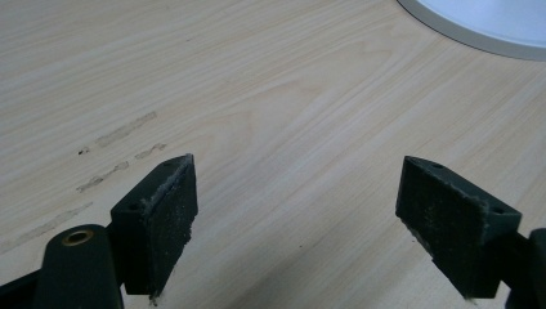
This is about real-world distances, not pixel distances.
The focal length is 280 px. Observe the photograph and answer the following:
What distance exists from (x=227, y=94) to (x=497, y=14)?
26.1 centimetres

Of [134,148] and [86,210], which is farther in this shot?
[134,148]

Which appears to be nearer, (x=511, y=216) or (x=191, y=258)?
(x=511, y=216)

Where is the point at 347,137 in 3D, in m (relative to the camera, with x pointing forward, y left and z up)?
(0.179, -0.047, 0.011)

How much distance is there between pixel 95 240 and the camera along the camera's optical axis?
0.061 metres

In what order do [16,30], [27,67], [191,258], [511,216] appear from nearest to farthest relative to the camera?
[511,216]
[191,258]
[27,67]
[16,30]

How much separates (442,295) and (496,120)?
0.433 ft

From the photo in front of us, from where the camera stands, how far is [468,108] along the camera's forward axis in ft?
0.646

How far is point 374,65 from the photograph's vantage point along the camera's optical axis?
21.6cm

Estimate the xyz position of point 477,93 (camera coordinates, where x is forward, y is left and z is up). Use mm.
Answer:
(206, -151, 46)

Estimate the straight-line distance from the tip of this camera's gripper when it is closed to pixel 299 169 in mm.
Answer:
51

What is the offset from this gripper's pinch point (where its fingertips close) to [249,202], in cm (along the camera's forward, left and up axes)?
(3.9, 2.3, -1.9)

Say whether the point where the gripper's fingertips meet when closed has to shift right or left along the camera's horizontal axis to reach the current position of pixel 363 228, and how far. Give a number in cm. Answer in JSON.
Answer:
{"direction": "right", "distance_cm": 3.8}

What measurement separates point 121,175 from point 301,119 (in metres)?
0.113

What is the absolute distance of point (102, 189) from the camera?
15.1 centimetres

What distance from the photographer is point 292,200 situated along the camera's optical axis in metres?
0.154

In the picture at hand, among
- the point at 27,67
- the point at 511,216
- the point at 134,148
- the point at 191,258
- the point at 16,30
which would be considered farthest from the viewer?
the point at 16,30

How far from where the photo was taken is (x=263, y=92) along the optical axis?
7.67 inches

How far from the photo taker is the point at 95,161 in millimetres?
160

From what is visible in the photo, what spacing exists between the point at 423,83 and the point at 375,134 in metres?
0.068

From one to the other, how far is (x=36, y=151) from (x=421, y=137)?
236 mm

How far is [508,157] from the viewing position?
0.176 meters

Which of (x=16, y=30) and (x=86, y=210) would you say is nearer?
(x=86, y=210)

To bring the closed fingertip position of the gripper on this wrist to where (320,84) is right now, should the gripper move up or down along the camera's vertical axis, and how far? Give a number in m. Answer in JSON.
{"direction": "up", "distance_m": 0.058}

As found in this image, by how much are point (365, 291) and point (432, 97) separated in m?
0.146

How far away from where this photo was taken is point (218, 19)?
0.238 m

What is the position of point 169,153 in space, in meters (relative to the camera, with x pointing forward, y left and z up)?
(0.165, 0.061, 0.001)
